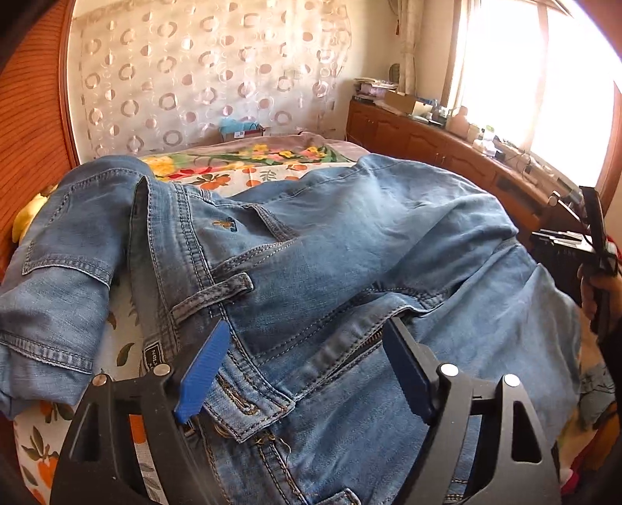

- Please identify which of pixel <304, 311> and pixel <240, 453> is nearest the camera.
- pixel <240, 453>
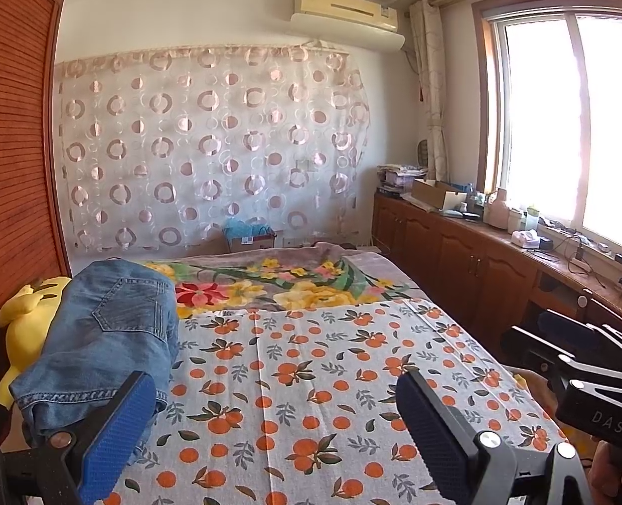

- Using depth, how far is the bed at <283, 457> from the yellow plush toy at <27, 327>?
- about 63.5 cm
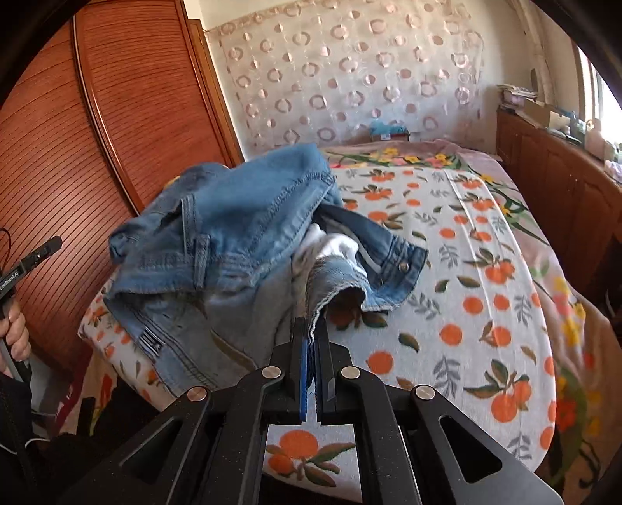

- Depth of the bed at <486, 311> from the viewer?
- about 17.6 cm
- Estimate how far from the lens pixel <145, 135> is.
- about 72.2 cm
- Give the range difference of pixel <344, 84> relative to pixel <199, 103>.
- about 51.4 cm
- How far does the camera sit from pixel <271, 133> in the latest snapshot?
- about 193.5 cm
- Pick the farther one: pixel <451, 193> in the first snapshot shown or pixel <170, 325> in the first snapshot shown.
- pixel <451, 193> in the first snapshot shown
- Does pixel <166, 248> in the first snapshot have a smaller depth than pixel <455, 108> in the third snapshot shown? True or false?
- true
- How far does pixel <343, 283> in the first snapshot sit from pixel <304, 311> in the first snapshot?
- about 3.0 cm
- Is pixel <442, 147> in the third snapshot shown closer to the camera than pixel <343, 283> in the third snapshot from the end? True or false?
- false
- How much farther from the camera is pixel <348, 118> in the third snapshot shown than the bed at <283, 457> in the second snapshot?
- 142.8 cm
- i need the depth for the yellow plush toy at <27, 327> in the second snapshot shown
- about 45.3 cm
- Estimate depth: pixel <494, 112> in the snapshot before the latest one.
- about 156.1 cm
